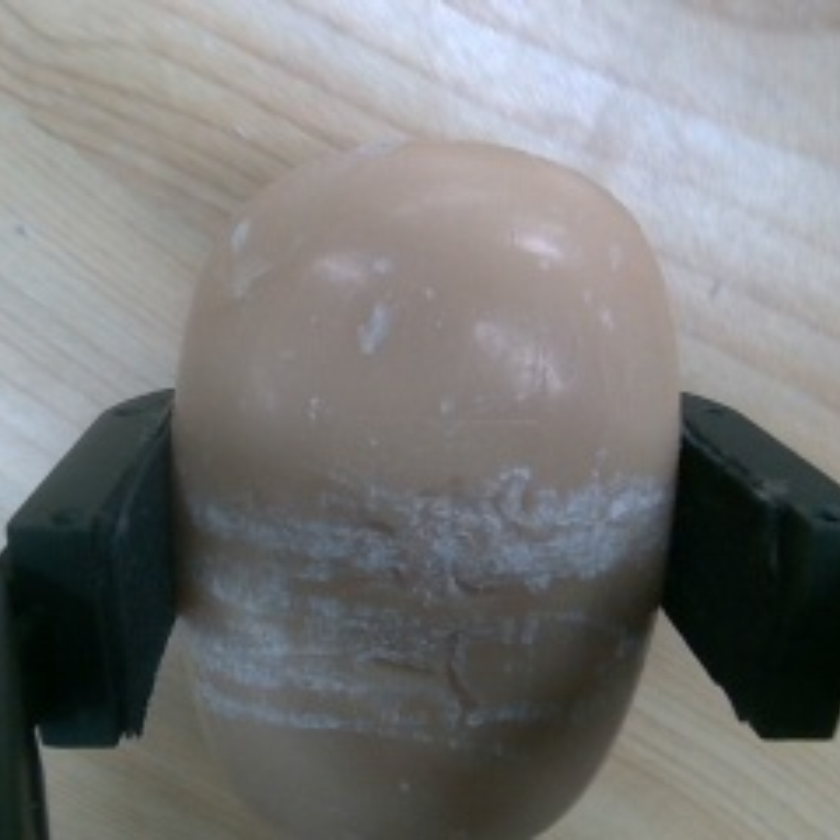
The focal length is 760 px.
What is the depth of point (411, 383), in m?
0.066
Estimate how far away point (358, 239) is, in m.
0.067
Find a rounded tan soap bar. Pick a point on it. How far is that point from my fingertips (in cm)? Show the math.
Where the fingertips would meet: pixel (429, 463), depth ≈ 11.2 cm
Rounded tan soap bar: pixel (428, 397), depth ≈ 6.6 cm
Ahead = object depth − fingertip depth = 6.6 − 11.2 = -4.6 cm
Right of the fingertips ≈ -0.4 cm
Down from the fingertips ≈ -0.8 cm
Total distance = √(ahead² + right² + down²) = √((-4.6)² + (-0.4)² + (-0.8)²) = 4.7 cm
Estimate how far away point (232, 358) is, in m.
0.071
